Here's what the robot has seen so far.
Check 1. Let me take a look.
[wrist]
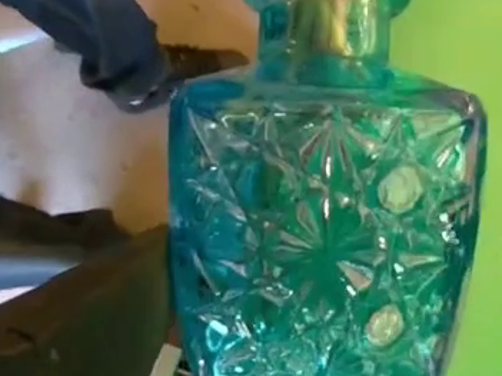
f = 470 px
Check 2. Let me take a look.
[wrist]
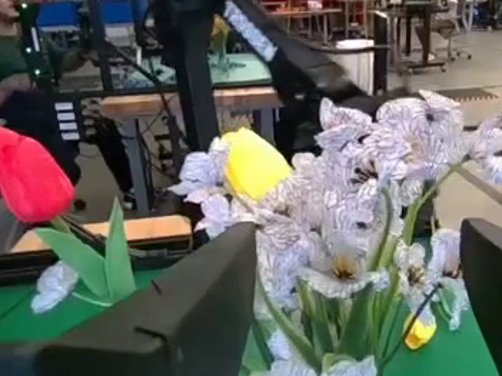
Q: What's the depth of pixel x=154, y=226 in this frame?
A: 90.5 cm
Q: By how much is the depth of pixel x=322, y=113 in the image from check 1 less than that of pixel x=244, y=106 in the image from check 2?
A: 196.4 cm
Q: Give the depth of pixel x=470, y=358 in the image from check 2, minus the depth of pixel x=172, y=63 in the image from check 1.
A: -51.2 cm
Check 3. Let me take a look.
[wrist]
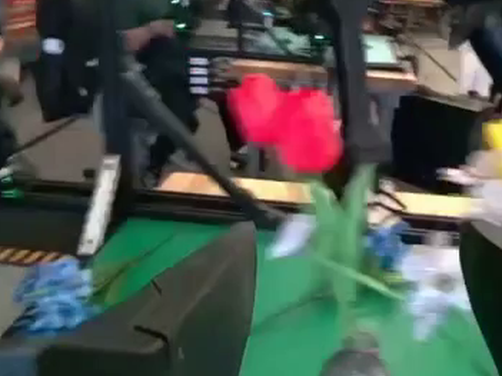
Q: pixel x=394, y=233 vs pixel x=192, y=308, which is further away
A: pixel x=394, y=233
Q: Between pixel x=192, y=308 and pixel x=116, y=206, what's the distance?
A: 74.0 cm
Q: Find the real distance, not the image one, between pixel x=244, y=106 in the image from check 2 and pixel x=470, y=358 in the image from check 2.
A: 165.3 cm
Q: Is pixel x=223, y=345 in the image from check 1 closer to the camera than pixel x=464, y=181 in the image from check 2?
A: yes
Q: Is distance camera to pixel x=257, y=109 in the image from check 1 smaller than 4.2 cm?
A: no
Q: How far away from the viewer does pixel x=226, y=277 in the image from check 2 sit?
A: 8.1 cm
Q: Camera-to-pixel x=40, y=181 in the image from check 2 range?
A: 28.1 cm
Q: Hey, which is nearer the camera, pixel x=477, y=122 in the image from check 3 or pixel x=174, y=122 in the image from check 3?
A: pixel x=174, y=122 in the image from check 3
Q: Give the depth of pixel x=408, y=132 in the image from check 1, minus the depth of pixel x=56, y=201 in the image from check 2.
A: -20.4 cm
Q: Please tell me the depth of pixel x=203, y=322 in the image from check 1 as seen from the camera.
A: 9.2 cm
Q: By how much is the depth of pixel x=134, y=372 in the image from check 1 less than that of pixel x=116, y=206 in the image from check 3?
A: 69.2 cm
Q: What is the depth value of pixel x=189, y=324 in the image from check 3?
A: 6.5 cm
